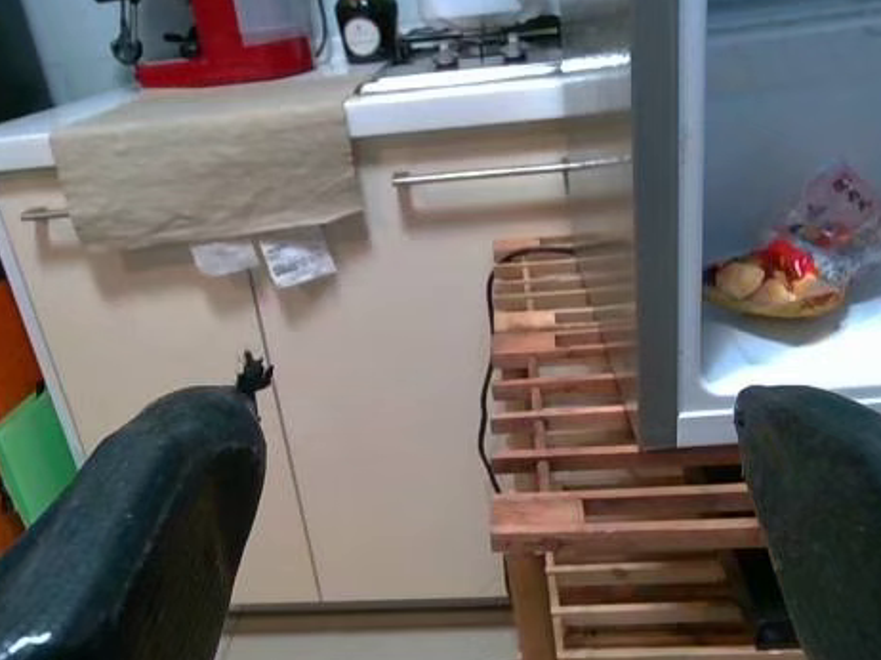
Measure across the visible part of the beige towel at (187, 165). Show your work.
Physical size ≈ 31.9 cm
Opposite edges: (60, 180), (352, 147)
Size in pixels = sqrt((352 - 60)^2 + (180 - 147)^2) = 294 px
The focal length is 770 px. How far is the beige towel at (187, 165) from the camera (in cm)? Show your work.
Distance from the camera = focal length * physical size / size in pixels = 770 * 31.9 / 294 = 83.5 cm
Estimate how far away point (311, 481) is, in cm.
99.7
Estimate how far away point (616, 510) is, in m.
0.43
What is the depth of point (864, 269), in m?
0.51
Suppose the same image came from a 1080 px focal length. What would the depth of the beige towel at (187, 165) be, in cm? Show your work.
Distance from the camera = focal length * physical size / size in pixels = 1080 * 31.9 / 294 = 117.2 cm
